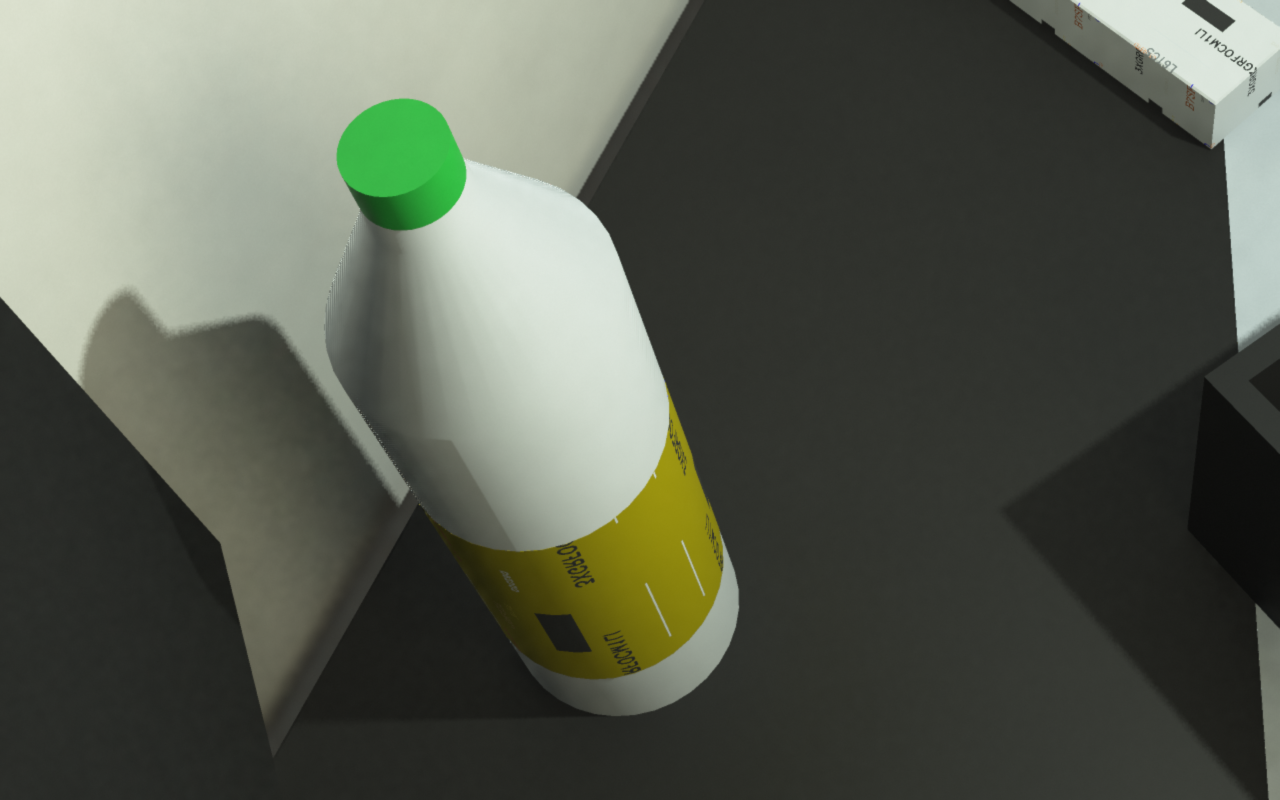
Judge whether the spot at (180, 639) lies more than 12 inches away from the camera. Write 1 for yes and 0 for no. 1
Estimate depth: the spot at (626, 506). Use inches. ~25.3 inches
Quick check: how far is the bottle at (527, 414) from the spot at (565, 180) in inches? ~13.6 inches
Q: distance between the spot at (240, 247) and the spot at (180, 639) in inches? ~5.5 inches
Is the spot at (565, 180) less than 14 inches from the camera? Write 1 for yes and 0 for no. 0
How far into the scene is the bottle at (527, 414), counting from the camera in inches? ~22.5 inches
